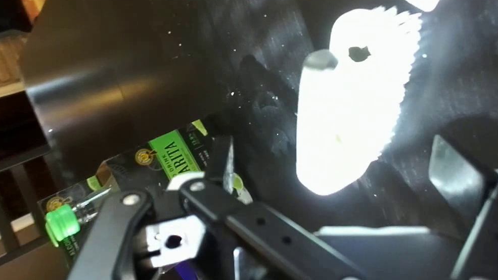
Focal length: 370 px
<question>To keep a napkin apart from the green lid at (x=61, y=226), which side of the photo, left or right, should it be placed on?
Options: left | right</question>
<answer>right</answer>
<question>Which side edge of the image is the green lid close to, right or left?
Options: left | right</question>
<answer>left</answer>
